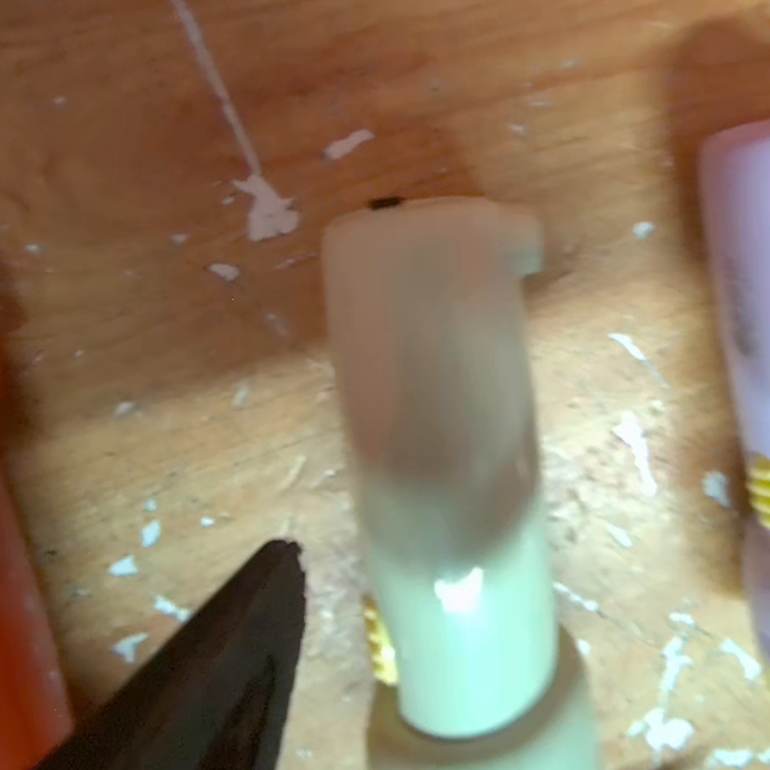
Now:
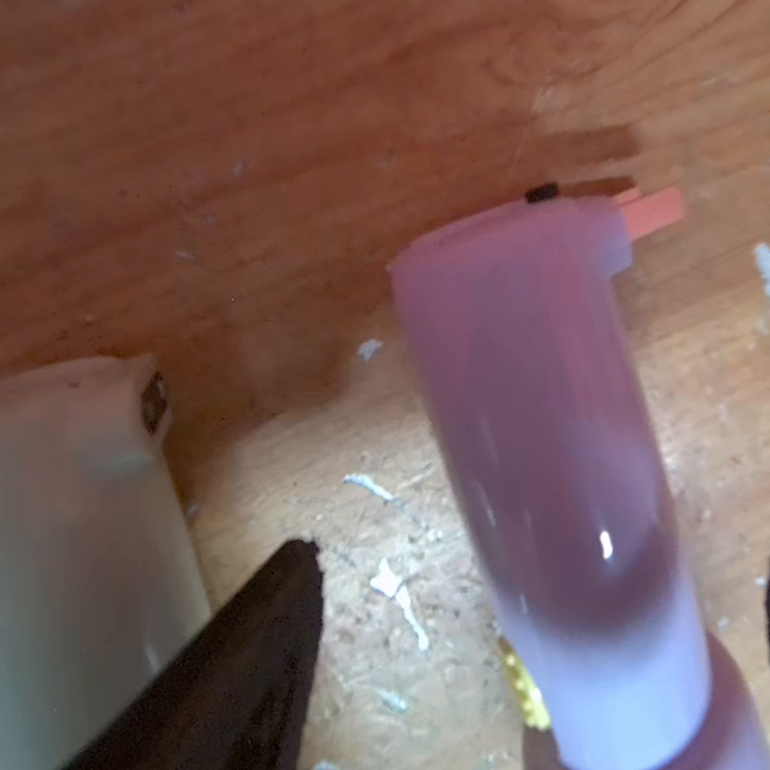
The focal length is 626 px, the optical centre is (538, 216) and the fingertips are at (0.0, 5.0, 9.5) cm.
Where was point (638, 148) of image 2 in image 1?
out of view
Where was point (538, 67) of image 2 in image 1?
out of view
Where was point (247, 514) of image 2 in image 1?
[533, 355]
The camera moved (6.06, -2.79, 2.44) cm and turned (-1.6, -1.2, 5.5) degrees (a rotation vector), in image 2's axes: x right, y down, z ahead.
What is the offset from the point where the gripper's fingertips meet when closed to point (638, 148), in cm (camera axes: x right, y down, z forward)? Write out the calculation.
Match in image 1: out of view, so can't triangulate
Depth ≈ 12.9 cm
Right of the camera = (x − centre x) × depth ÷ focal length = (638 − 538) × 12.9 ÷ 626 = 2.1 cm
Down from the camera = (y − centre y) × depth ÷ focal length = (148 − 216) × 12.9 ÷ 626 = -1.4 cm
Offset = (right, down, depth) − fingertips = (2.1, -1.4, 12.9) − (0.0, 5.0, 9.5) = (2.1, -6.4, 3.4) cm
Would closing now pinch that exact spot? no
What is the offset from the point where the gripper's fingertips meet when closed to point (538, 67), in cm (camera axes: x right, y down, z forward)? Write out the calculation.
Match in image 1: out of view, so can't triangulate
Depth ≈ 12.2 cm
Right of the camera ≈ 0.0 cm
Down from the camera ≈ -2.7 cm
Offset = (right, down, depth) − fingertips = (0.0, -2.7, 12.2) − (0.0, 5.0, 9.5) = (0.0, -7.7, 2.7) cm
Would closing now pinch that exact spot? no
